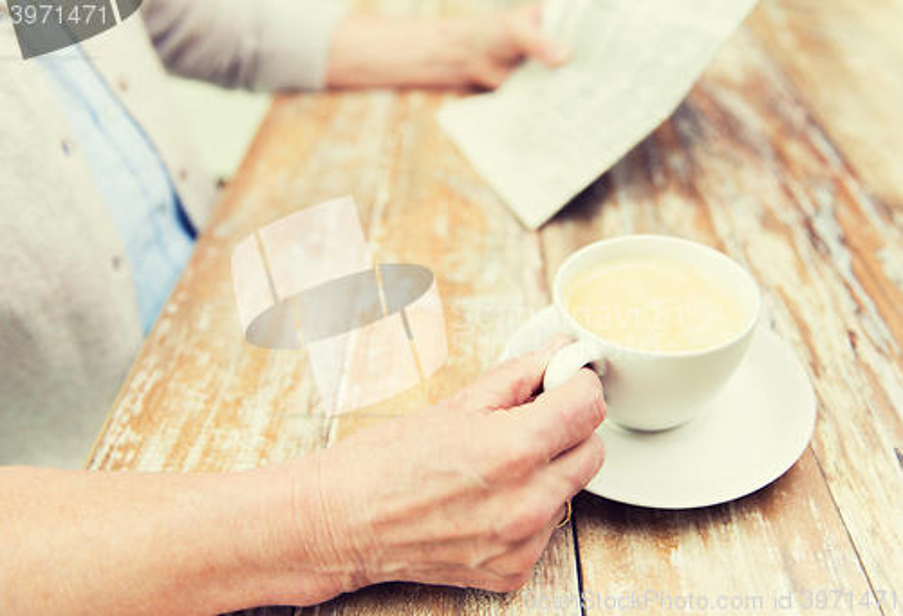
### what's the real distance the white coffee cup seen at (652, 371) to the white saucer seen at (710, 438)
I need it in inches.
2.6 inches

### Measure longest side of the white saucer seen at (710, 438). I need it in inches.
6.0 inches

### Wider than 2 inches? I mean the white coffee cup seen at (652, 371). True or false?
true

